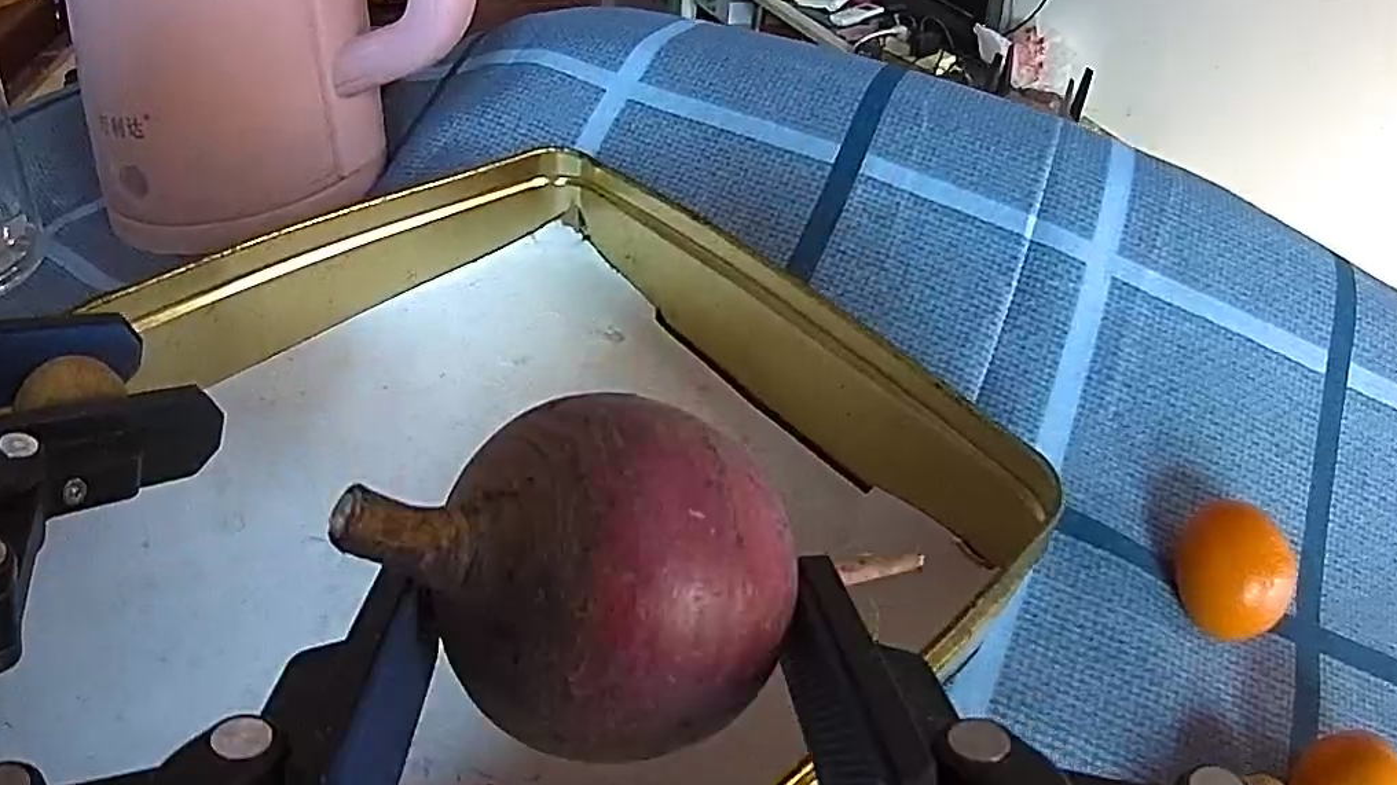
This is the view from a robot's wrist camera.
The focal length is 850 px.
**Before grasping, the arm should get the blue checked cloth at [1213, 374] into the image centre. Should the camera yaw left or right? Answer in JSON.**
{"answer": "right"}

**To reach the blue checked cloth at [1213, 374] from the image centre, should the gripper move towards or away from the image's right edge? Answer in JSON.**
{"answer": "towards"}

